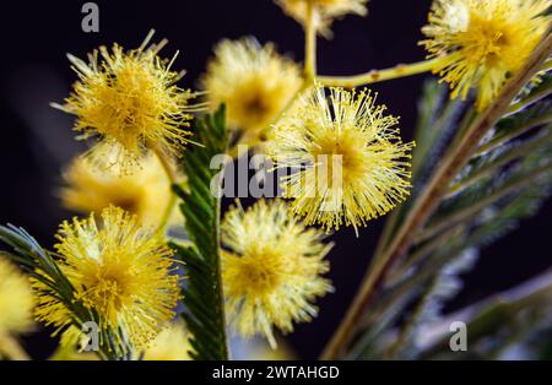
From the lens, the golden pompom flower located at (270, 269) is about 10.5 centimeters away.
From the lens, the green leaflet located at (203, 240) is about 9.5 centimeters away.
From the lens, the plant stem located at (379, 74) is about 9.9 centimeters away.
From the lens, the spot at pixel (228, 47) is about 11.9 centimeters away.
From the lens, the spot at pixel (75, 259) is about 9.5 centimeters away.
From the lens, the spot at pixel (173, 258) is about 9.8 centimeters away.
